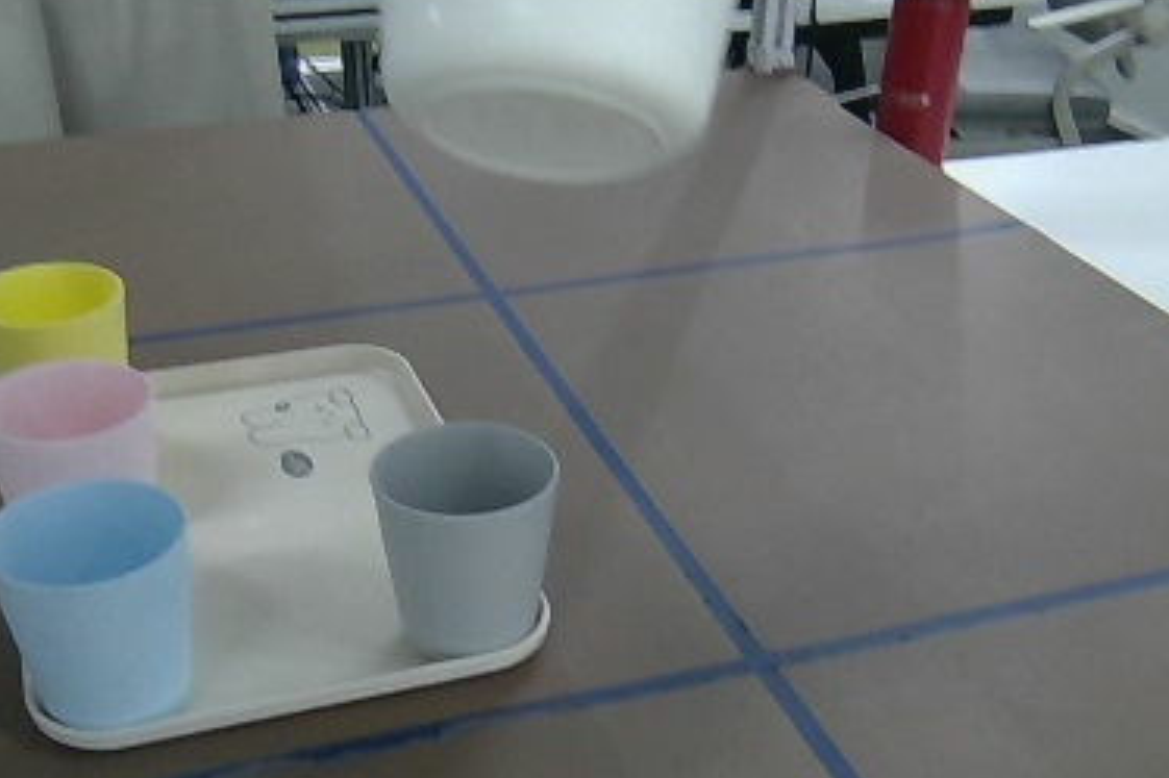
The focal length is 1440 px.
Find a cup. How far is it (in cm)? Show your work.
Position in the image: (464, 492)
Opposite edges: (454, 422), (499, 649)
Size in the image = √((499 - 454)² + (649 - 422)²) = 231 px
Physical size ≈ 10.0 cm
Distance = focal length × physical size / size in the image = 1440 × 10.0 / 231 = 62.3 cm
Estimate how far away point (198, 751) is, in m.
0.585
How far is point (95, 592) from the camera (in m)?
0.520
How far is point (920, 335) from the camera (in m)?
0.924
